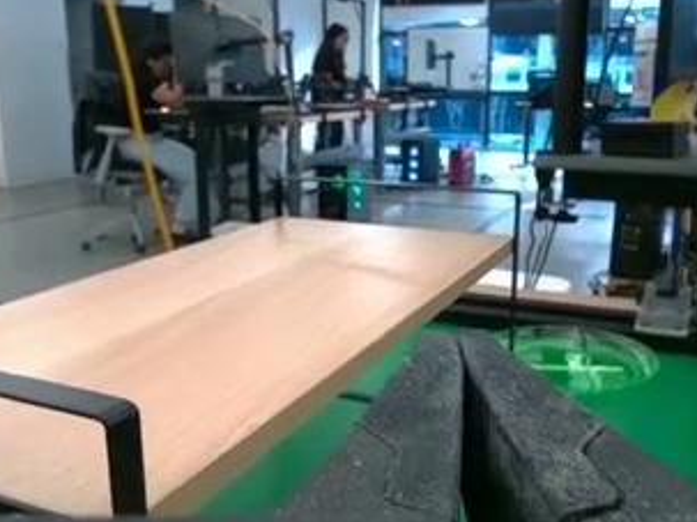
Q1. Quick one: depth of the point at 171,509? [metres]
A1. 0.211 metres

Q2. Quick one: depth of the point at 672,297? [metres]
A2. 0.774 metres

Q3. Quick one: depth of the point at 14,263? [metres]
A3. 3.976 metres

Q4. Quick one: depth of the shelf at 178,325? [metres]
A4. 0.350 metres

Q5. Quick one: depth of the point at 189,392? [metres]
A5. 0.275 metres

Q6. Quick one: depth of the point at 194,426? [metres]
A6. 0.250 metres

